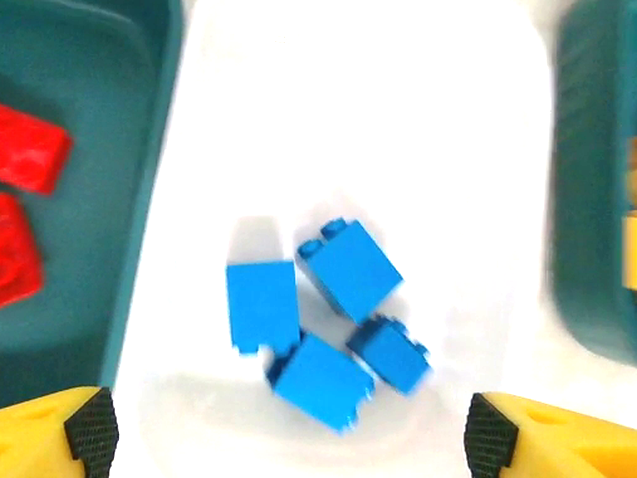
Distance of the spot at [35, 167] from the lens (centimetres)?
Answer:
22.0
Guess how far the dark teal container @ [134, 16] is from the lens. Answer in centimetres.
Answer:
24.4
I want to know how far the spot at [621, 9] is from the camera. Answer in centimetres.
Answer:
24.5
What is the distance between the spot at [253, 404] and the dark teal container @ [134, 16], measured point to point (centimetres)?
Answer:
20.7
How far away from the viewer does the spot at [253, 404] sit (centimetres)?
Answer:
25.3
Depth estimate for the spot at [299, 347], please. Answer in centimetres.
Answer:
22.9
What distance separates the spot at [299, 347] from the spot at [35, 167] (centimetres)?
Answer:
14.8
